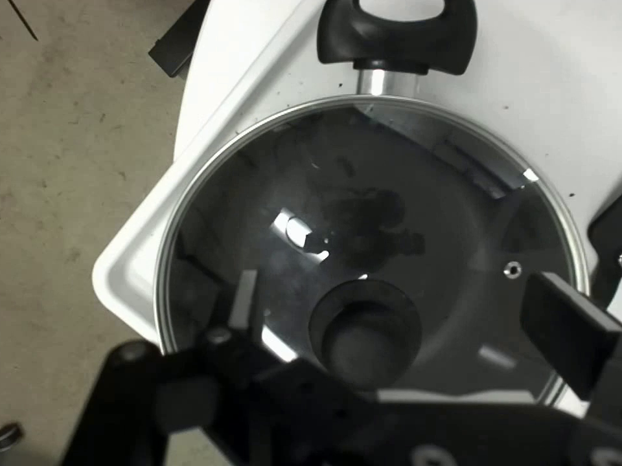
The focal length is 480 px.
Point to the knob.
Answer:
[367, 349]

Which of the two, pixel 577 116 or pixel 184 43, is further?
pixel 184 43

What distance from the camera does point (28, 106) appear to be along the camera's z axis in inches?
46.33

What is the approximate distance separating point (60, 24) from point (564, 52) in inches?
45.94

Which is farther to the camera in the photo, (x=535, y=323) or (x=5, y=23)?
(x=5, y=23)

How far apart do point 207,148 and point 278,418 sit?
0.315 metres

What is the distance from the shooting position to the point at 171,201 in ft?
1.292

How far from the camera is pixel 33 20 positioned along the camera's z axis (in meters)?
1.131

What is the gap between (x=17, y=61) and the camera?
1.155 meters

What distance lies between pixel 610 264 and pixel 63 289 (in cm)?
128.7

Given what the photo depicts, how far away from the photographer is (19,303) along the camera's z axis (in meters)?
1.292

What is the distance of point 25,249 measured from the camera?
125.8 centimetres

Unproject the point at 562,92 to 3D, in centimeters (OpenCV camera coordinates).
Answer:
(18.5, -10.4, 35.5)

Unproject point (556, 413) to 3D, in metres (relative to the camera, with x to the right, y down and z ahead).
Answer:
(0.049, 0.036, 0.095)

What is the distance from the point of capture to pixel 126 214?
1.223 m

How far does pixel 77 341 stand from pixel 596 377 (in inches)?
55.61

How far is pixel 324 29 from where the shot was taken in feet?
0.853

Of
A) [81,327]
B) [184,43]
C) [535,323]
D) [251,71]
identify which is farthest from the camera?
[81,327]
